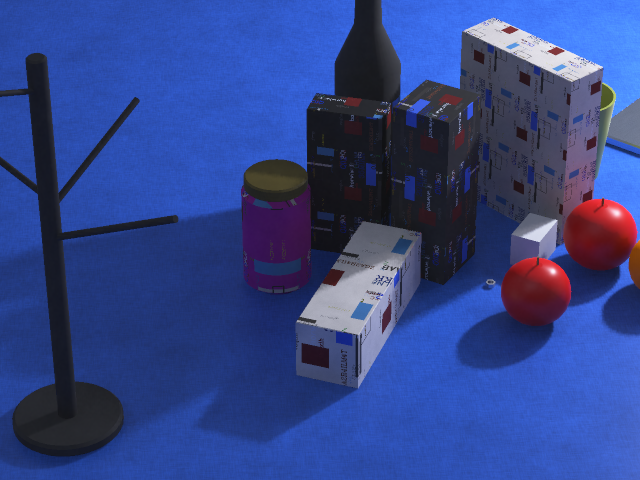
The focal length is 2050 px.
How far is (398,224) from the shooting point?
2296 mm

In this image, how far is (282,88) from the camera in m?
2.694

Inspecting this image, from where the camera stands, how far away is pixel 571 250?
230.6cm

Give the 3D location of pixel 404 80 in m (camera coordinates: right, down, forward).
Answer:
(0.112, -0.210, 2.711)

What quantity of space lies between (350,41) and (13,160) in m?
0.483

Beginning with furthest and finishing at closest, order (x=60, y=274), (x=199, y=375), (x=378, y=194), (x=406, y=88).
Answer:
(x=406, y=88)
(x=378, y=194)
(x=199, y=375)
(x=60, y=274)

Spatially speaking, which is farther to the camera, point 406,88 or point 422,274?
point 406,88

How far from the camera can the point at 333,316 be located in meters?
2.133

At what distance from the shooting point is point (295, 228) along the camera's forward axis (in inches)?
88.32

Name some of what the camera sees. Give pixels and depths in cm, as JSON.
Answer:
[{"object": "box", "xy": [437, 174], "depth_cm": 223.2}]

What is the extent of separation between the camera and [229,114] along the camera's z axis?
263.6 centimetres

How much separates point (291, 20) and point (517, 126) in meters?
0.601

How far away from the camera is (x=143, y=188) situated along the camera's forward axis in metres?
2.483

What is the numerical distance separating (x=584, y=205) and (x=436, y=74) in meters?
0.476

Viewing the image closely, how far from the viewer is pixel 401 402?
212.2 cm

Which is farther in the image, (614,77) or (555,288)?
(614,77)

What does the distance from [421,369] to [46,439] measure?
40.3 centimetres

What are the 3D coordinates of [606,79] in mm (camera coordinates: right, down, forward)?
(378, -212, 2711)
